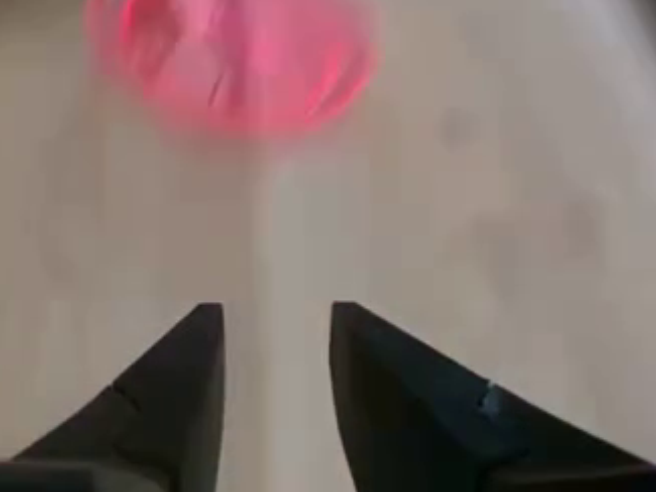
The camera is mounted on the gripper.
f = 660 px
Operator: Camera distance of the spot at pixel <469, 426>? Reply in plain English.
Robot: Roughly 6.9 centimeters.
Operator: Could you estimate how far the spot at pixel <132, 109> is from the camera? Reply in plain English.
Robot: It's roughly 30.8 centimeters from the lens.
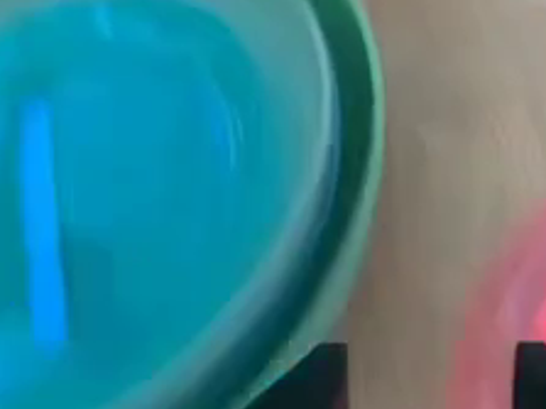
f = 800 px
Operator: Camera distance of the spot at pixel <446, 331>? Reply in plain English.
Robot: Roughly 22.4 centimeters.
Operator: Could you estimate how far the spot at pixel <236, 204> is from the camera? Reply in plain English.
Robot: It's roughly 23.3 centimeters from the lens.
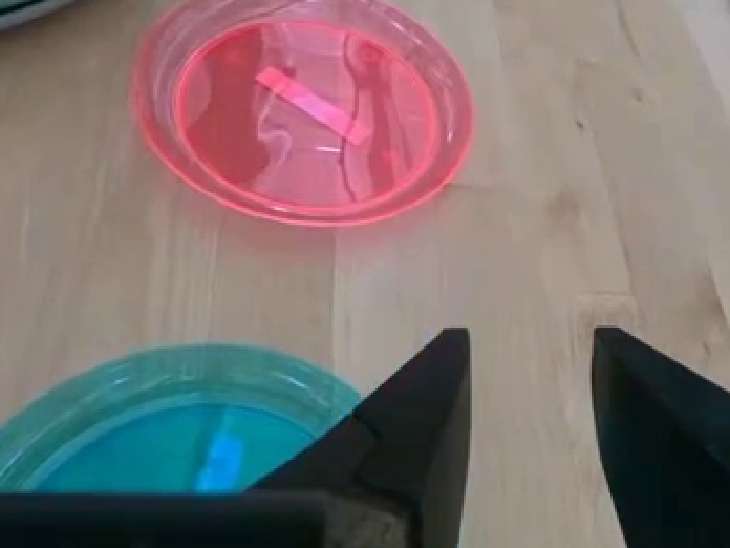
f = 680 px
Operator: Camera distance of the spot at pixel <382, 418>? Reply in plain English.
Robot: Roughly 7.4 centimeters.
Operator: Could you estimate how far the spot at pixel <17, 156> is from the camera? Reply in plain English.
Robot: It's roughly 29.5 centimeters from the lens.
